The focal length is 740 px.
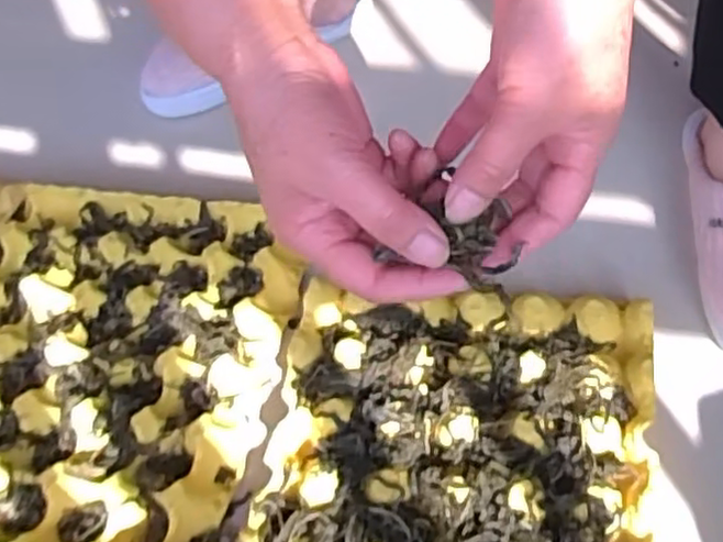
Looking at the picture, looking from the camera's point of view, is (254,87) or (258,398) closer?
(254,87)

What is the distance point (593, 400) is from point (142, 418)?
1.088 ft

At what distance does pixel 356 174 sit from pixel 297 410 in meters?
0.32

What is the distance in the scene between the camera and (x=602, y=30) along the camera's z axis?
0.851ft

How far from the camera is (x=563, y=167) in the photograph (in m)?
0.31

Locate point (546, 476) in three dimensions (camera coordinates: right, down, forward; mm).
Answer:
(132, 140, 521)

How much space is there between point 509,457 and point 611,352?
119mm

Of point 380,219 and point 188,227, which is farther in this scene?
point 188,227

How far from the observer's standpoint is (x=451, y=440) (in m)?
0.55

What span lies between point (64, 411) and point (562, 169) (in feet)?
1.54

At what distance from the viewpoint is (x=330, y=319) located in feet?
2.09

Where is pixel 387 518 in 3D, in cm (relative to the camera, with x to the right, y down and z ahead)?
(2.3, 15.9, 51.8)

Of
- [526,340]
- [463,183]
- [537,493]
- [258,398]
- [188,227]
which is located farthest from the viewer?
[188,227]

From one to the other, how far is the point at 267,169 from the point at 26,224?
0.48 m

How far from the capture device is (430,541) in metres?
0.52

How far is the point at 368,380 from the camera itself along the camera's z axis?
22.86 inches

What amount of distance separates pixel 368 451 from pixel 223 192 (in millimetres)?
339

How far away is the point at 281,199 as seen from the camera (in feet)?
1.07

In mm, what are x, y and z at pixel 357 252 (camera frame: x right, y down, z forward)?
(1, -10, 332)

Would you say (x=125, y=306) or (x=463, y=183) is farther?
(x=125, y=306)

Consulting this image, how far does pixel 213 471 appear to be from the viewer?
0.60 m

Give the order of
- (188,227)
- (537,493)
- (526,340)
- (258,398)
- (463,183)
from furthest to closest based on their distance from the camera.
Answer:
(188,227) > (258,398) > (526,340) > (537,493) > (463,183)

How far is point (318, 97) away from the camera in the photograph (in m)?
0.31
